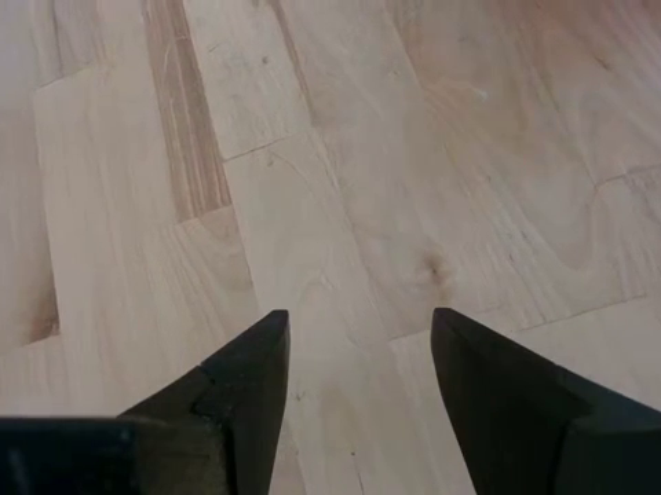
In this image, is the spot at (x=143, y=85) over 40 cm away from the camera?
no
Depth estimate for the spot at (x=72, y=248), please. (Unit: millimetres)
Roughly 206 mm from the viewpoint.
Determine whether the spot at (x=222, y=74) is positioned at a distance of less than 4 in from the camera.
no
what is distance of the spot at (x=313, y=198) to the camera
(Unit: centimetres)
19.0 cm, roughly.
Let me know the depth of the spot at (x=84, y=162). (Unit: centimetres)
21.5 cm or so.
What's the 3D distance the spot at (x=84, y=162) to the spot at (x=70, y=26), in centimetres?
The distance is about 8.3 cm.
